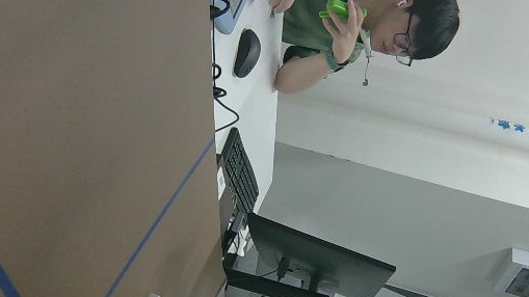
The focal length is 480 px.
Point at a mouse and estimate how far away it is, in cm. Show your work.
Location: (247, 56)
Edges: (242, 77), (253, 31)
Size in the image = √((253 - 242)² + (77 - 31)²) = 47 px
Real size ≈ 10.3 cm
Depth = focal length × real size / size in the image = 480 × 10.3 / 47 = 105.2 cm
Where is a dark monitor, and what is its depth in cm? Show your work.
Location: (333, 267)
Edges: (253, 241), (379, 289)
Size in the image = √((379 - 253)² + (289 - 241)²) = 135 px
Real size ≈ 31.3 cm
Depth = focal length × real size / size in the image = 480 × 31.3 / 135 = 111.3 cm
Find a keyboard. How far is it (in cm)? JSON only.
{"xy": [240, 179], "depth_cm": 129.8}
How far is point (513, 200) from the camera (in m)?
2.27
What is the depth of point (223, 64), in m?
1.01
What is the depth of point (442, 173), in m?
2.36
